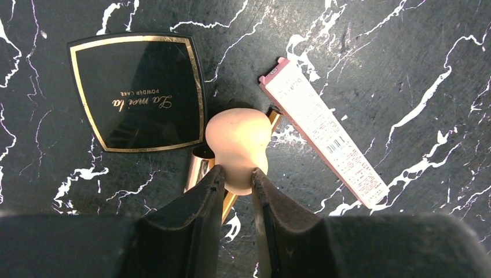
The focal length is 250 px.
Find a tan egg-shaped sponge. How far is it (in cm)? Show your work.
Position in the image: (239, 127)
Edges: (238, 108), (238, 194)
Apparent size = 194 - 108 = 86 px
True size ≈ 5.0 cm
Depth = focal length * true size / apparent size = 250 * 5.0 / 86 = 14.5 cm
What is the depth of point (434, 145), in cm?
18.7
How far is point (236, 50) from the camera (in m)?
0.145
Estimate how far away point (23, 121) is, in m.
0.152
